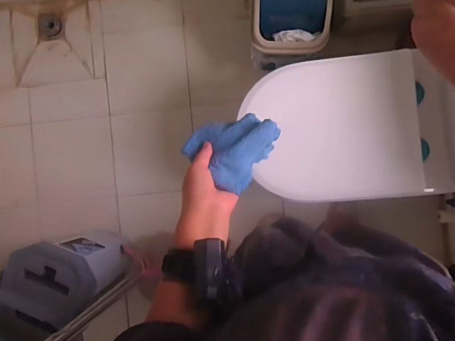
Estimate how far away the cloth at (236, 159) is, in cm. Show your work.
Edge pixels: (269, 119), (220, 190)
Real size ≈ 12.3 cm
Apparent size = sqrt((269 - 220)^2 + (190 - 119)^2) = 86 px
Focal length ≈ 380 px
Distance from the camera = focal length * real size / apparent size = 380 * 12.3 / 86 = 54.3 cm
